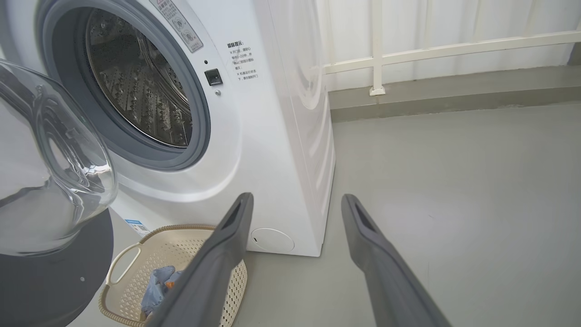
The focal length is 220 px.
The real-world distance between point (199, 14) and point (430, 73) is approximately 1199 mm.
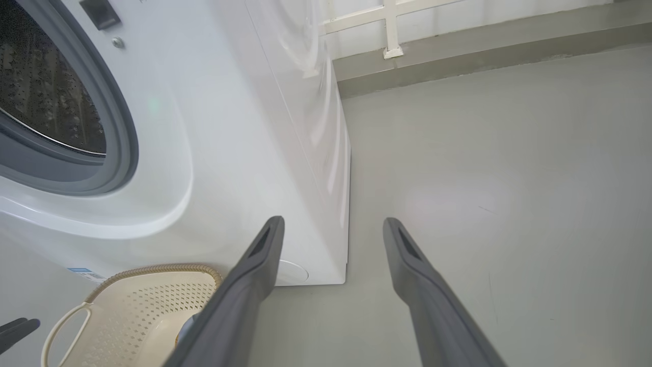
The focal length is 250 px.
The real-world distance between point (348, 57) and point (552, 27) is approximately 717 mm.
